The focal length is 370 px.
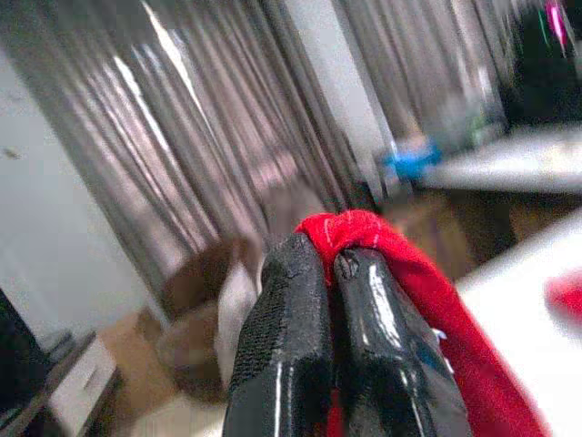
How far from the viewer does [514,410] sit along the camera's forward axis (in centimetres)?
9.1

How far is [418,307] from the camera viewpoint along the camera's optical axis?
0.283 ft

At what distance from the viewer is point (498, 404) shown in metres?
0.091

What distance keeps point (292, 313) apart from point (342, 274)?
0.65 inches

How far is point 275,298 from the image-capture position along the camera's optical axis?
0.068 meters

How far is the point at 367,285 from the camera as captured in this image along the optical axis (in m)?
0.071

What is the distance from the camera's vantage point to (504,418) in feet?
0.298

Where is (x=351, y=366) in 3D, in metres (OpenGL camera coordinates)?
(0.009, -0.024, -0.061)

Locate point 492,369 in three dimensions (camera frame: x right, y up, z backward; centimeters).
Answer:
(4.7, -3.6, -9.0)

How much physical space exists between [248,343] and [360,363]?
0.019m

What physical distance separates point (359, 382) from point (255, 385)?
16mm

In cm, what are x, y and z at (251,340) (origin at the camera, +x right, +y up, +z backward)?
(-0.8, -2.1, -6.4)

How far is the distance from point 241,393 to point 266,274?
0.026 metres

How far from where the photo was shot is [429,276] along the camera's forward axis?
86 millimetres

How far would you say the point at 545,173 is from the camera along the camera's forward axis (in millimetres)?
896

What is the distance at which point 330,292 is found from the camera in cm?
7.8
